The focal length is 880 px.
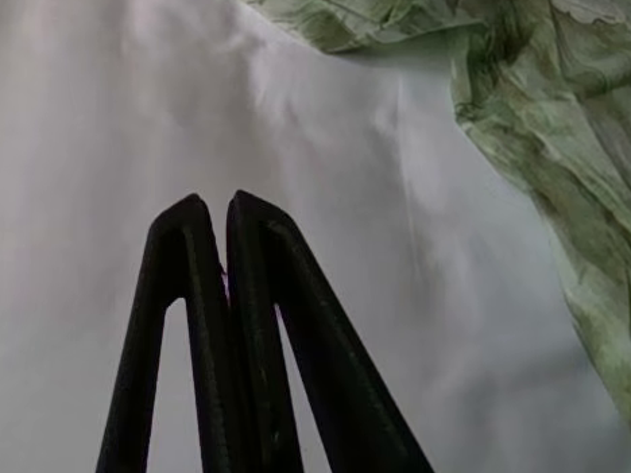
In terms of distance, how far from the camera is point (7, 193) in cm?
37.7

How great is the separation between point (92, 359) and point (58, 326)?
0.069ft

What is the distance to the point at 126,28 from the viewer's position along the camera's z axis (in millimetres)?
473

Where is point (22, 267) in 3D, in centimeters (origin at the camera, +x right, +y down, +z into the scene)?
(-12.2, 1.3, 35.2)

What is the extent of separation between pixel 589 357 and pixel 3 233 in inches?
9.34

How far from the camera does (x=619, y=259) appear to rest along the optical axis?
352 mm

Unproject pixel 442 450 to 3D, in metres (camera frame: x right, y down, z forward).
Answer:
(0.043, 0.077, 0.324)

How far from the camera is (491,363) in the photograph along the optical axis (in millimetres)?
345

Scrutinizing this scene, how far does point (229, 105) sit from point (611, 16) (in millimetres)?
202

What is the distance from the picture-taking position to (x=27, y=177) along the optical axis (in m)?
0.385

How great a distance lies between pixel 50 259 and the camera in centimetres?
35.7

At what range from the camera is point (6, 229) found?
0.363 metres

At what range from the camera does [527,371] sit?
1.128 feet

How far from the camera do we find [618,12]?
493mm

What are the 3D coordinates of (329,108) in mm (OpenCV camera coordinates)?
(5, -63, 446)

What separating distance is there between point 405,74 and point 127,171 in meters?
0.155
